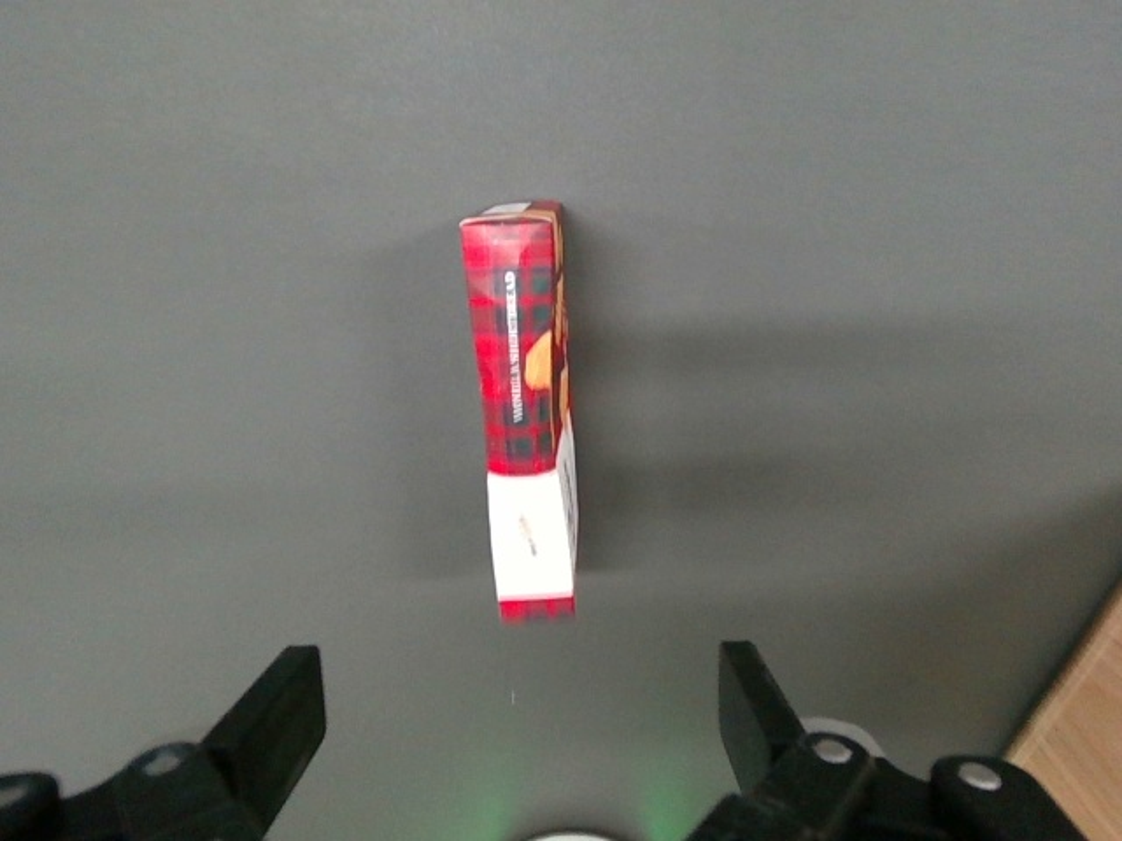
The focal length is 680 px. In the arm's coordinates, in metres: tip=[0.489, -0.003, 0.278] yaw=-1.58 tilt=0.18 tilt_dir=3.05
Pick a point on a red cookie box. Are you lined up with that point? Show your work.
Red cookie box: at (528, 403)
Spot straight below the gripper: (542, 420)
Offset right in the image ≈ -0.006 m
Offset up in the image ≈ 0.009 m
Image right, in the arm's axes = (cos(yaw), sin(yaw)) = (cos(-1.58), sin(-1.58)) = (-0.009, -1.000)
Image up, in the arm's axes = (-sin(yaw), cos(yaw)) = (1.000, -0.009)
Move = offset right × image right + offset up × image up = -0.006 × (-0.009, -1.000) + 0.009 × (1.000, -0.009) = (0.009, 0.006) m
Goal = tip + move = (0.489, -0.003) + (0.009, 0.006) = (0.498, 0.003) m
Length of the move = √(0.009² + 0.006²) = 0.011 m
Lined up (within 0.02 m)? 0.011 < 0.02, so yes
